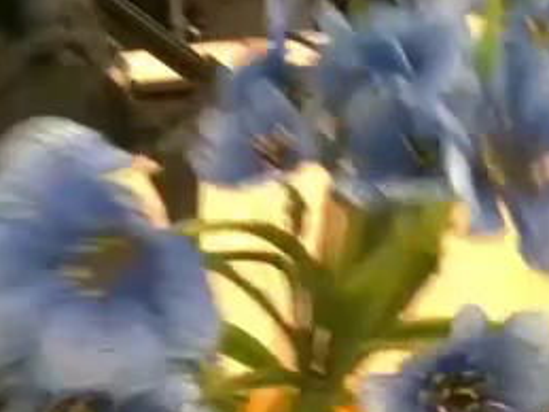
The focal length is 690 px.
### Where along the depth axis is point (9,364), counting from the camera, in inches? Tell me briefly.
Maybe 3.4 inches.

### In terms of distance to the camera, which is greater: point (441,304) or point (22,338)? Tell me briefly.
Point (441,304) is deeper.

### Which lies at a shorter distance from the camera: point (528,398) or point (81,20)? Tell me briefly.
Closer: point (528,398)

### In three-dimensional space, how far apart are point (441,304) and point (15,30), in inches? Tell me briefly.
Looks like 11.4 inches.

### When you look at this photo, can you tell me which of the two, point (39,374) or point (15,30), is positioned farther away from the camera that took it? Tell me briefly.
Point (15,30) lies farther out.

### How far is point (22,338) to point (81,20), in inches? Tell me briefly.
The distance is about 10.2 inches.

